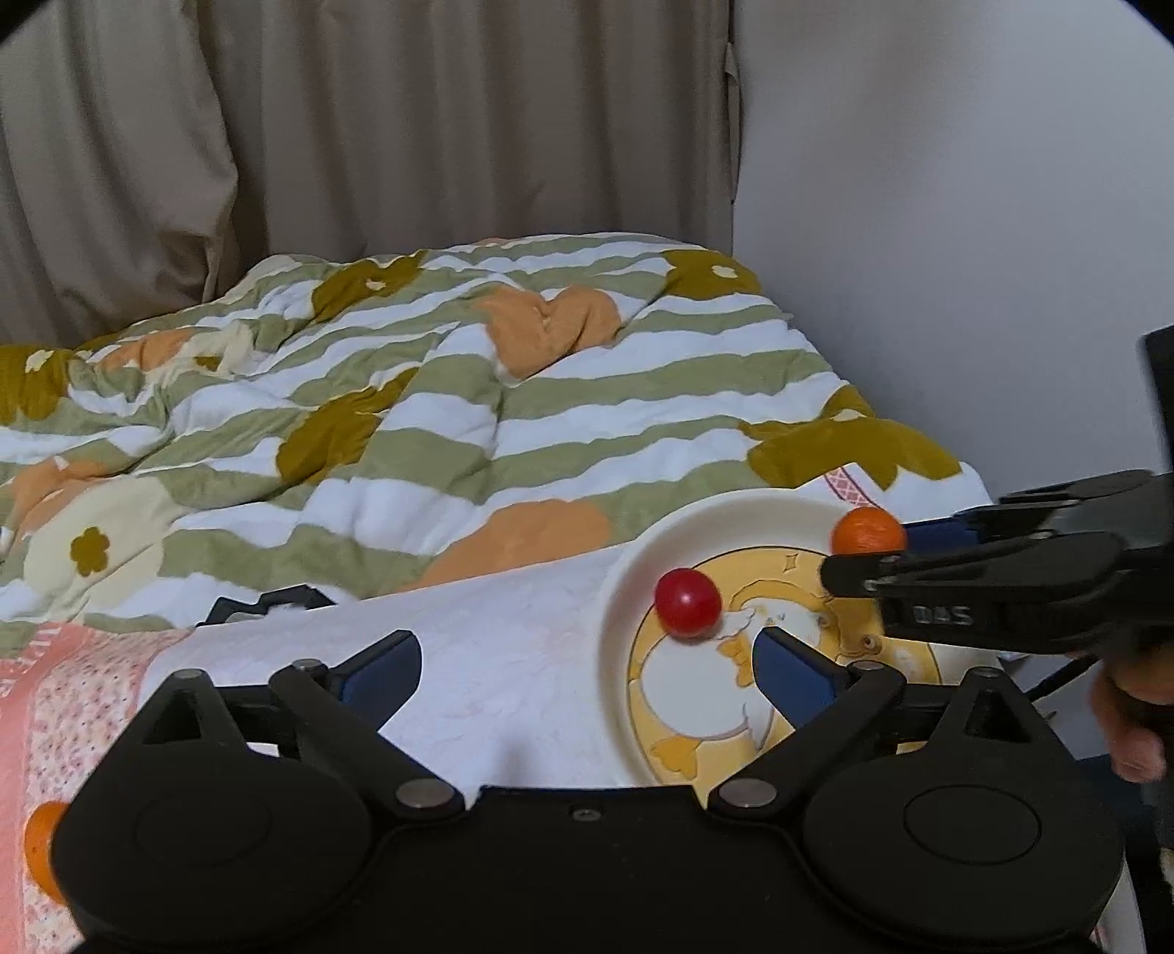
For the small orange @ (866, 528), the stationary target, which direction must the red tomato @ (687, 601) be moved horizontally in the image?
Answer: right
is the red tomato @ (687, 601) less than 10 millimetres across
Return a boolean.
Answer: false
